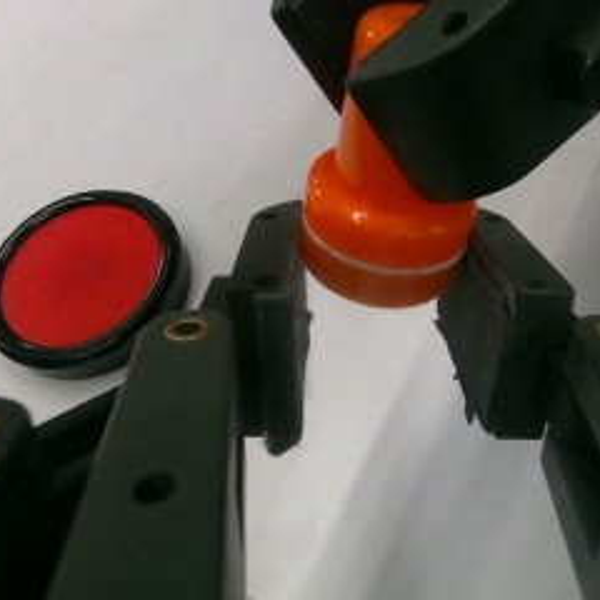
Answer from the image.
### Suppose the red disc @ (86,263) and the orange cap @ (383,241) swapped spots. In the image, which side of the red disc @ (86,263) would the orange cap @ (383,241) then be on: right or left?
left

### To decrease the gap between the orange cap @ (383,241) and the red disc @ (86,263) by moving only the orange cap @ (383,241), do I sweep it left or right in the image?
left

### Were both items moved onto the same ray from the camera without changing their distances, which would be the occluder, the red disc @ (86,263) or the orange cap @ (383,241)?
the orange cap

